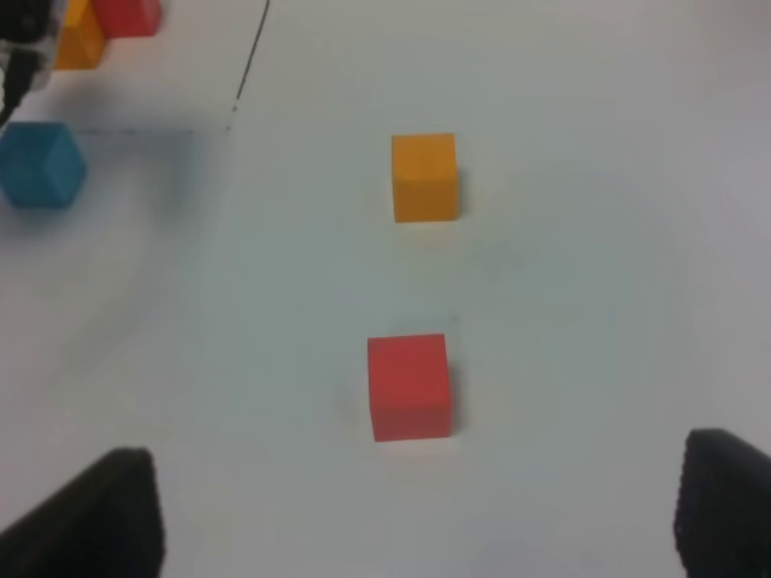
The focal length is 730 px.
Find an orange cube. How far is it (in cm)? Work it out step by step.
Location: (424, 177)
Edges: (423, 135), (427, 220)
Apparent size = √((427 - 423)² + (220 - 135)²) = 85 px
Physical size ≈ 5.2 cm
Distance from the camera = focal length · physical size / apparent size = 730 · 5.2 / 85 = 44.7 cm
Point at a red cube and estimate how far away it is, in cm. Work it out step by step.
Location: (410, 385)
Edges: (407, 336), (413, 438)
Apparent size = √((413 - 407)² + (438 - 336)²) = 102 px
Physical size ≈ 5.3 cm
Distance from the camera = focal length · physical size / apparent size = 730 · 5.3 / 102 = 37.9 cm
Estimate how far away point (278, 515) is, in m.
0.346
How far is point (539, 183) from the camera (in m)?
0.481
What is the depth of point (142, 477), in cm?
11.2
